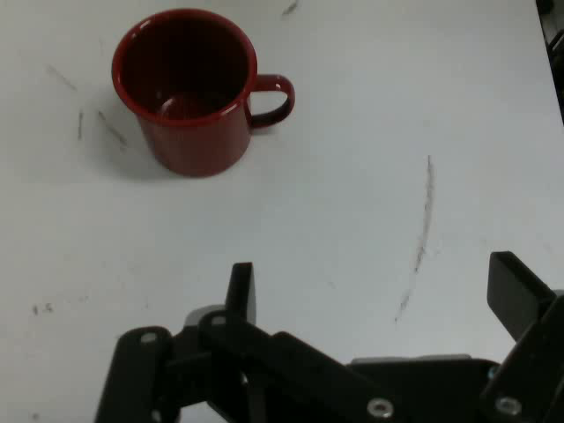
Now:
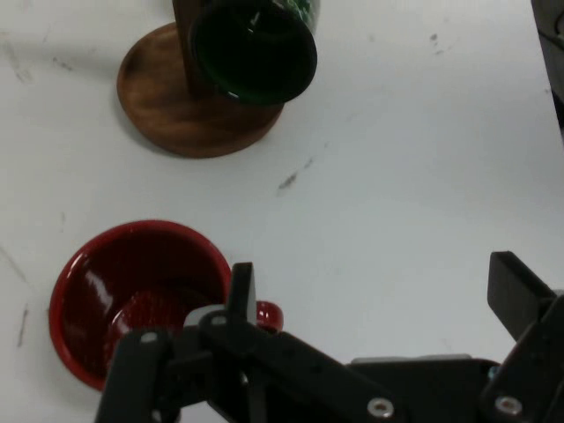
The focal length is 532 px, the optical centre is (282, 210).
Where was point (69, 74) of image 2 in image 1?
out of view
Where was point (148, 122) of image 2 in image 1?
out of view
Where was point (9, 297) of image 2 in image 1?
[65, 105]
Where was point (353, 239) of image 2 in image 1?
[350, 52]
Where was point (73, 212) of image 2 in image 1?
[109, 40]
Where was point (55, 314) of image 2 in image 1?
[116, 78]
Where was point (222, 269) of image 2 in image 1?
[245, 44]
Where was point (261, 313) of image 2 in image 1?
[278, 86]
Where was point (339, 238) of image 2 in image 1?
[338, 52]
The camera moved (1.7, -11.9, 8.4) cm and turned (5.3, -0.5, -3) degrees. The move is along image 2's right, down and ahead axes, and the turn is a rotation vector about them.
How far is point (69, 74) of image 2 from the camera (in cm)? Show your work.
Match in image 1: out of view, so can't triangulate
Estimated depth ≈ 48.3 cm
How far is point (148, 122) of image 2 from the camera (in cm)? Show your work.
Match in image 1: out of view, so can't triangulate
Estimated depth ≈ 45.2 cm
